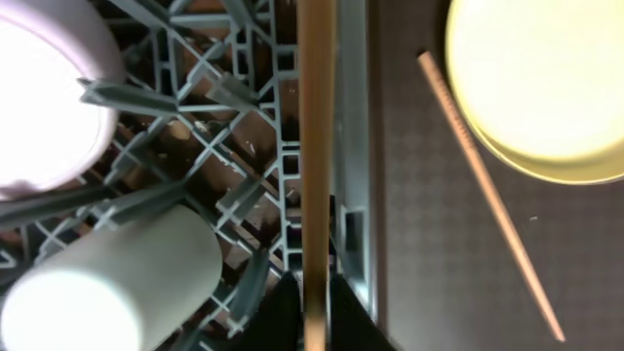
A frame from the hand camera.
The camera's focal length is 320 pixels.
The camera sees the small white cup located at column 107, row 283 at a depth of 4.8 inches.
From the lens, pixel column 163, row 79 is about 8.0 inches away.
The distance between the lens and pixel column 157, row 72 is 7.8 inches.
